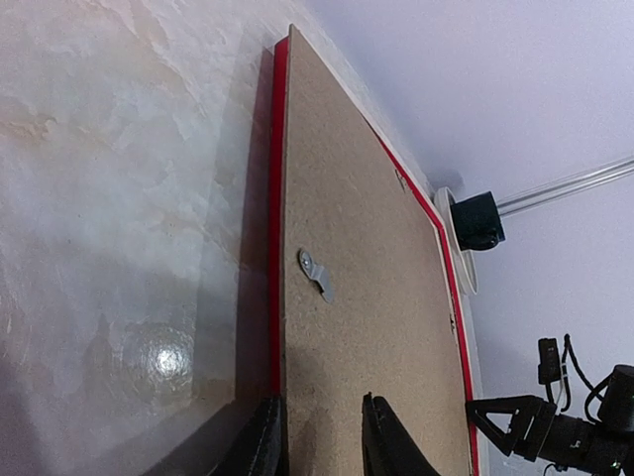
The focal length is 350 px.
the depth at the spot at <501, 299>?
A. 0.66 m
B. 4.45 m
C. 1.25 m
D. 2.36 m
A. 0.66 m
Let me know the depth of the spot at <600, 240>.
A. 0.57 m
B. 1.14 m
A. 0.57 m
If I drew a straight line from the spot at <240, 214> to the spot at <294, 152>, how long would it be? No need to be exact.
0.04 m
0.04 m — is the spot at <112, 398> closer than that to the camera?
A. Yes
B. No
B. No
